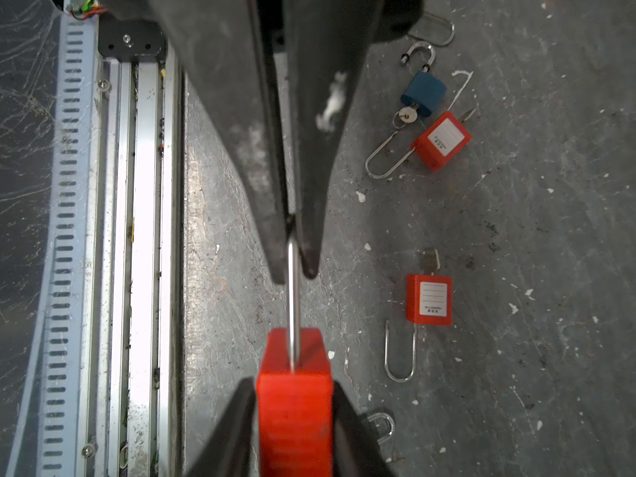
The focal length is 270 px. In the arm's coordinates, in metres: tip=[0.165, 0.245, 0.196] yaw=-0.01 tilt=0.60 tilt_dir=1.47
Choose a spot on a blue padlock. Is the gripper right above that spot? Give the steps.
Blue padlock: at (422, 92)
Spot straight below the gripper: (286, 392)
Offset right in the picture ~ 0.159 m
Offset up in the picture ~ 0.224 m
Picture right, in the arm's axes = (cos(yaw), sin(yaw)) = (cos(-0.01), sin(-0.01)) = (1.000, -0.010)
Picture up, in the arm's axes = (-sin(yaw), cos(yaw)) = (0.010, 1.000)
Move = offset right * picture right + offset up * picture up = 0.159 * (1.000, -0.010) + 0.224 * (0.010, 1.000) = (0.161, 0.222) m
Target = tip + move = (0.165, 0.245) + (0.161, 0.222) = (0.326, 0.467) m
Length of the move = sqrt(0.161**2 + 0.222**2) = 0.274 m
Lined up (within 0.02 m)? 0.274 >= 0.02, so no
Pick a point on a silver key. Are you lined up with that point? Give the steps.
Silver key: at (406, 115)
Spot straight below the gripper: (286, 392)
Offset right in the picture ~ 0.145 m
Offset up in the picture ~ 0.204 m
Picture right, in the arm's axes = (cos(yaw), sin(yaw)) = (cos(-0.01), sin(-0.01)) = (1.000, -0.010)
Picture up, in the arm's axes = (-sin(yaw), cos(yaw)) = (0.010, 1.000)
Move = offset right * picture right + offset up * picture up = 0.145 * (1.000, -0.010) + 0.204 * (0.010, 1.000) = (0.147, 0.203) m
Target = tip + move = (0.165, 0.245) + (0.147, 0.203) = (0.312, 0.448) m
Length of the move = sqrt(0.147**2 + 0.203**2) = 0.251 m
Lined up (within 0.02 m)? 0.251 >= 0.02, so no
